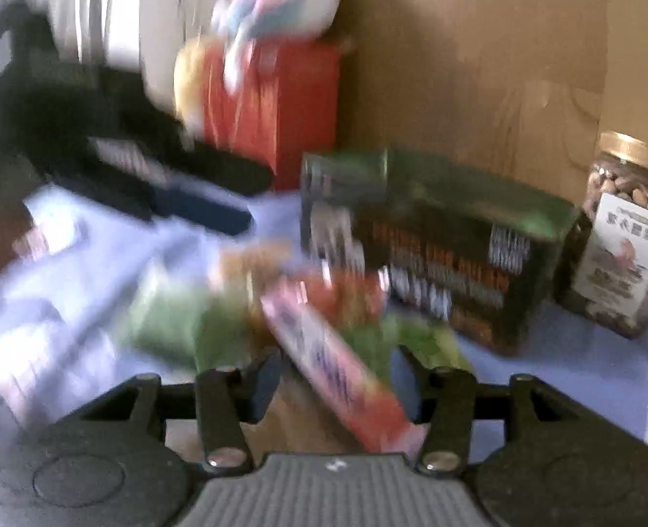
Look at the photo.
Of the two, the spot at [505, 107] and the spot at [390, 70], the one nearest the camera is the spot at [505, 107].
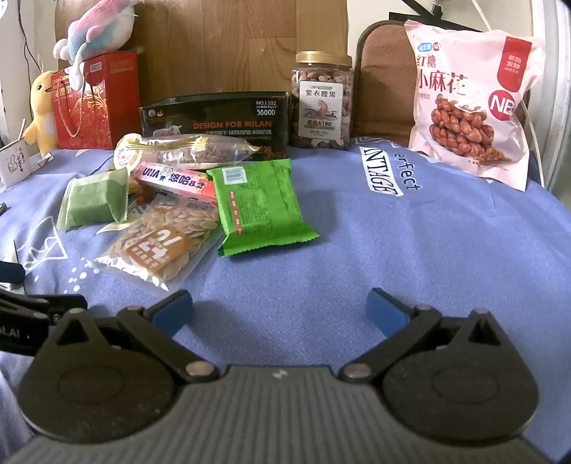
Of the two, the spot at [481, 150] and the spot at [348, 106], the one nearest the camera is the spot at [481, 150].
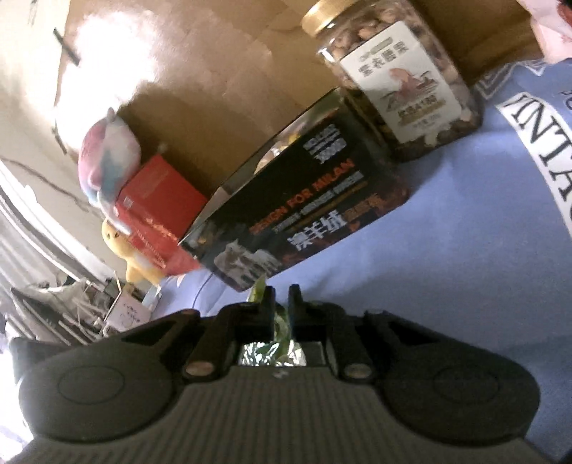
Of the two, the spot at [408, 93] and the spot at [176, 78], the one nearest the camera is the spot at [408, 93].
